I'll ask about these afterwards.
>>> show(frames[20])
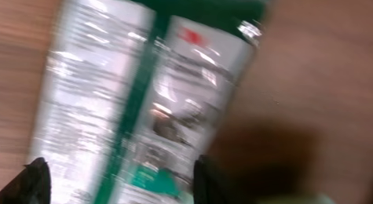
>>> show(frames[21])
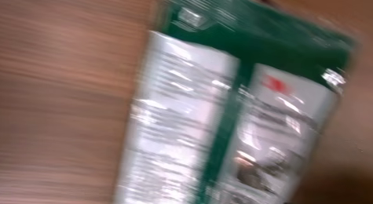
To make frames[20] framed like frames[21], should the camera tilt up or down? up
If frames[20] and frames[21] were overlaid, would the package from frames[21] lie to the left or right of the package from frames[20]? right
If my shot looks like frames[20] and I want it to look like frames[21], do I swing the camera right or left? left
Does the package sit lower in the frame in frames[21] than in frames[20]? yes
